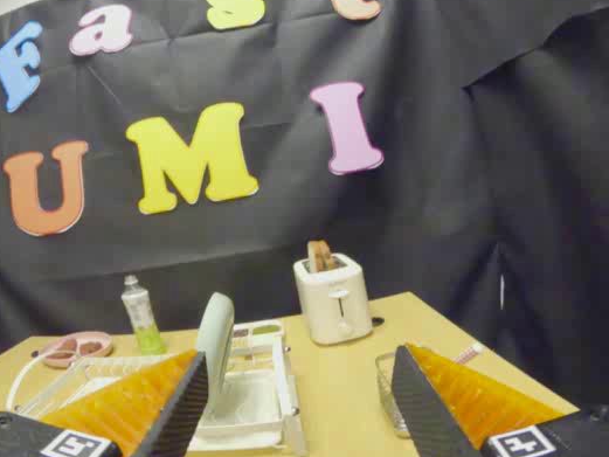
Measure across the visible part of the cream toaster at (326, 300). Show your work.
Physical size ≈ 12.9 cm
Opposite edges: (300, 305), (366, 293)
Size in the image = √((366 − 300)² + (305 − 293)²) = 67 px
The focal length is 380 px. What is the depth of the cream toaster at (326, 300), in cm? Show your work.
Depth = focal length × physical size ÷ size in the image = 380 × 12.9 ÷ 67 = 73.2 cm
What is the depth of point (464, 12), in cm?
92.0
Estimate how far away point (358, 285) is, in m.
0.702
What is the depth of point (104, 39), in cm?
99.5
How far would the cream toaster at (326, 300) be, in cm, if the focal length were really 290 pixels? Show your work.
Depth = focal length × physical size ÷ size in the image = 290 × 12.9 ÷ 67 = 55.8 cm
